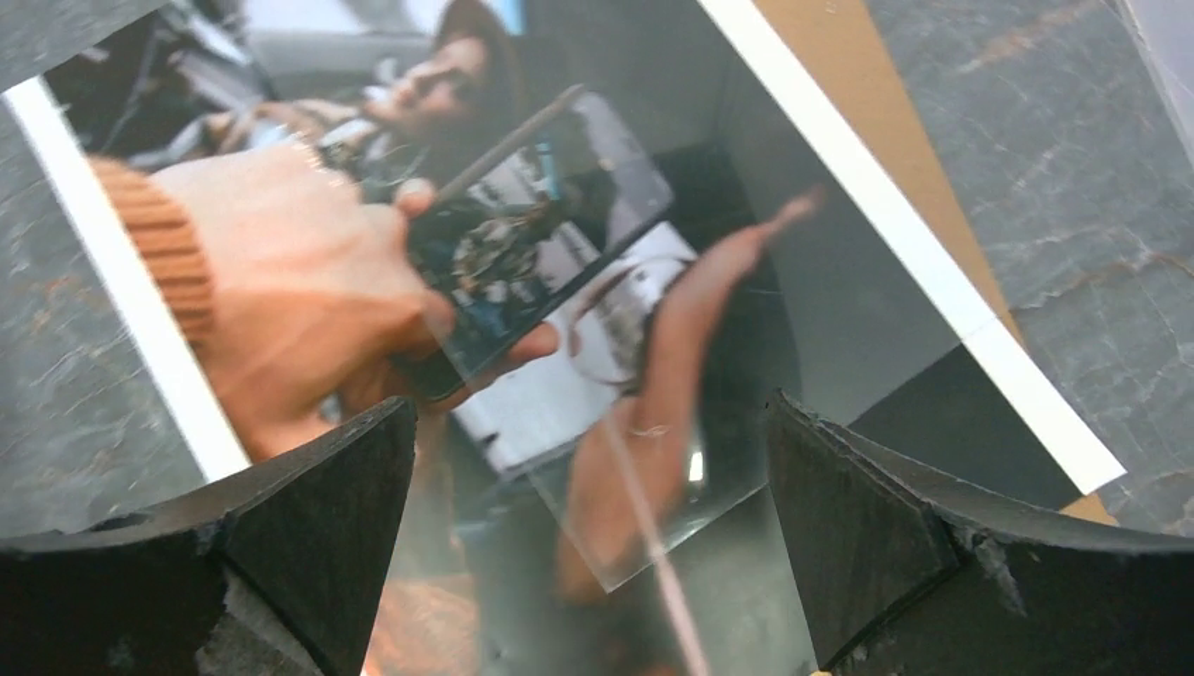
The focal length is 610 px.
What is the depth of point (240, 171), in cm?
26.8
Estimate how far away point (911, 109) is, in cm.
25.1
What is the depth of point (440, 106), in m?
0.26
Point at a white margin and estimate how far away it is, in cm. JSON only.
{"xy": [130, 288], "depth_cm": 26.6}
